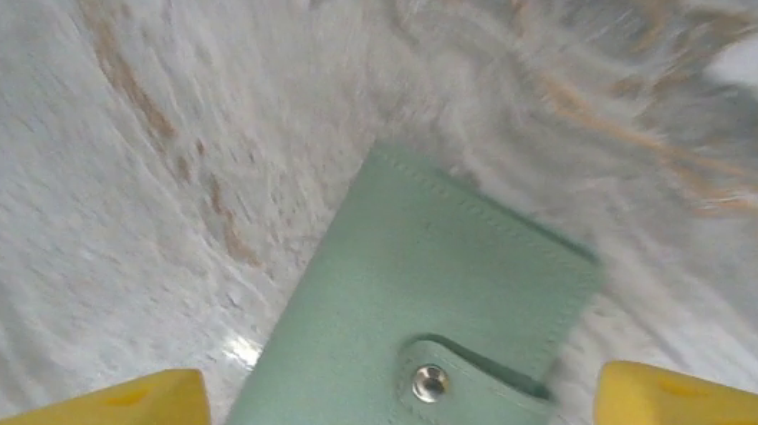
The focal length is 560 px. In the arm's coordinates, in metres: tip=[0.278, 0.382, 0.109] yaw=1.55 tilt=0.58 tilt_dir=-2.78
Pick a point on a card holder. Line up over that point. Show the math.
Card holder: at (391, 341)
Spot straight below the gripper: (454, 329)
Offset right in the image ≈ -0.017 m
Offset up in the image ≈ -0.003 m
Image right, in the arm's axes = (cos(yaw), sin(yaw)) = (cos(1.55), sin(1.55)) = (0.021, 1.000)
Image up, in the arm's axes = (-sin(yaw), cos(yaw)) = (-1.000, 0.021)
Move = offset right · image right + offset up · image up = -0.017 · (0.021, 1.000) + (-0.003) · (-1.000, 0.021) = (0.003, -0.017) m
New position = tip + move = (0.278, 0.382) + (0.003, -0.017) = (0.281, 0.365) m
Length of the move = √(0.003² + (-0.017)²) = 0.017 m
Lined up before the move (within 0.02 m)? 0.017 < 0.02, so yes
